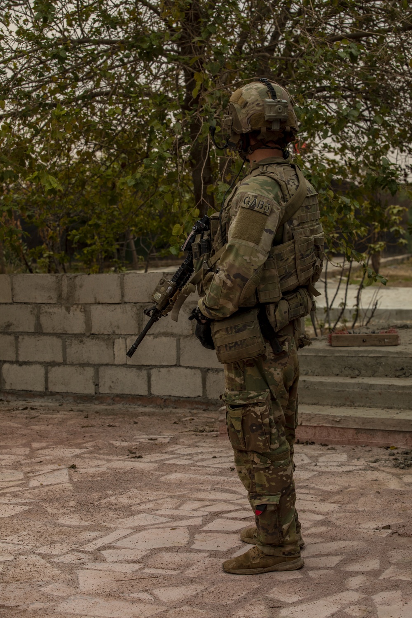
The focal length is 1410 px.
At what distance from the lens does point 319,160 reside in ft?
46.3

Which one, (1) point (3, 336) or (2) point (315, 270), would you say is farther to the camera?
(1) point (3, 336)

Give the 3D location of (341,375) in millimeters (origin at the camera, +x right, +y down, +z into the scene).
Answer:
(1152, 565, 12000)

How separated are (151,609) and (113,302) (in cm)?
799

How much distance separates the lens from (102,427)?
11.9 meters

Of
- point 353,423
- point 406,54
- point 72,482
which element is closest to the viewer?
point 72,482

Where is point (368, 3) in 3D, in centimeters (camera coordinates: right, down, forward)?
(153, -289, 1337)

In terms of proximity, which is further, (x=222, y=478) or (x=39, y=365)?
(x=39, y=365)

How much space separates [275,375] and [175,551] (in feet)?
3.88

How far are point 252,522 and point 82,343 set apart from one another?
6.41m

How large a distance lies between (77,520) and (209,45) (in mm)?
6099

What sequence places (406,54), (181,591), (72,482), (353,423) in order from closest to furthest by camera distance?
(181,591)
(72,482)
(353,423)
(406,54)

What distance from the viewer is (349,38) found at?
1345 centimetres

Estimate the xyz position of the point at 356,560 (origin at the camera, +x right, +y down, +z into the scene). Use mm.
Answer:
(679, 1140, 6395)

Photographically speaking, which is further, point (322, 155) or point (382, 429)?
point (322, 155)

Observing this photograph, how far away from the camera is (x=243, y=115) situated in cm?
612

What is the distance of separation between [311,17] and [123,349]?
3.57m

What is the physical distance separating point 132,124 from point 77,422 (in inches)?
131

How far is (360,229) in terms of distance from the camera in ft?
41.2

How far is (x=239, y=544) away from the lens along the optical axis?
22.6 ft

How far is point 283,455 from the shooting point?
608 centimetres

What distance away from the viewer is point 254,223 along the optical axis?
5766mm

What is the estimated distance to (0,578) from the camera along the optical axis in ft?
20.4
